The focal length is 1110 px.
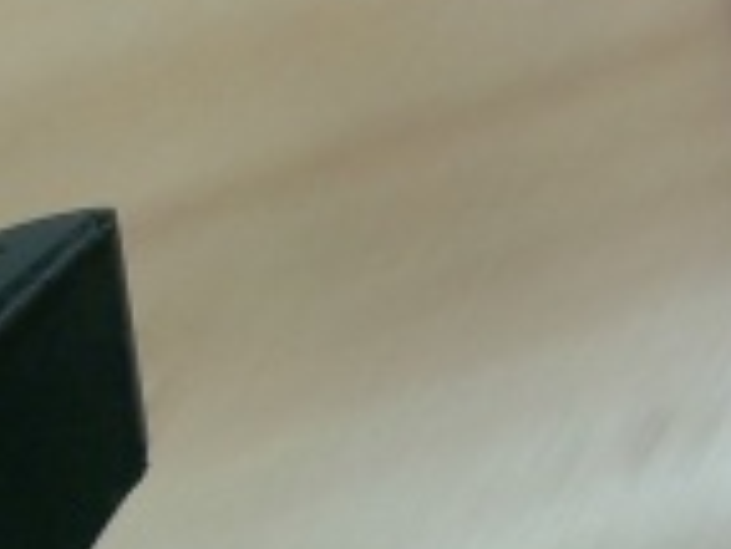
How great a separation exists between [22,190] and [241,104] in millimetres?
45

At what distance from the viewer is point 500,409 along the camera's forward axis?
0.194 meters

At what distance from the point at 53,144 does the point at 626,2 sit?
0.121 metres

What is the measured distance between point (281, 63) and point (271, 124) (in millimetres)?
15

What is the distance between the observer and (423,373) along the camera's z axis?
0.200 metres

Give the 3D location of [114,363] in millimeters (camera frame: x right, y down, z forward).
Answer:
(-18, 7, 88)

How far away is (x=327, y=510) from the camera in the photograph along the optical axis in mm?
192

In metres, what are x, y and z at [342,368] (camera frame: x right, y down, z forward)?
(-0.003, 0.017, 0.203)

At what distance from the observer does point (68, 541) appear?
0.275 ft

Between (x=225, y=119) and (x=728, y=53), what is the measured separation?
104mm

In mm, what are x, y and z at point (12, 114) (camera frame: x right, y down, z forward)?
(-69, -33, 239)

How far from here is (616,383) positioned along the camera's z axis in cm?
19.2

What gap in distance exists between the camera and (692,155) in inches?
8.23

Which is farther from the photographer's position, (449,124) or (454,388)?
(449,124)

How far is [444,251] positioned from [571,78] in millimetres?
46

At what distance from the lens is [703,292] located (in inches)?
7.75

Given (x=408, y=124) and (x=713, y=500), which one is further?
(x=408, y=124)

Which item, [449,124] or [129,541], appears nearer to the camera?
[129,541]

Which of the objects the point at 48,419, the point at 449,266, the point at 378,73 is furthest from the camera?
the point at 378,73

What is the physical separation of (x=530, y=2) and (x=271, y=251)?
0.076 meters

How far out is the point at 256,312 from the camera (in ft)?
0.690

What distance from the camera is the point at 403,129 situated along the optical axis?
0.222m

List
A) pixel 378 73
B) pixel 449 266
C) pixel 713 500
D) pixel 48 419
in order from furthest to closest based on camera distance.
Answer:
pixel 378 73
pixel 449 266
pixel 713 500
pixel 48 419
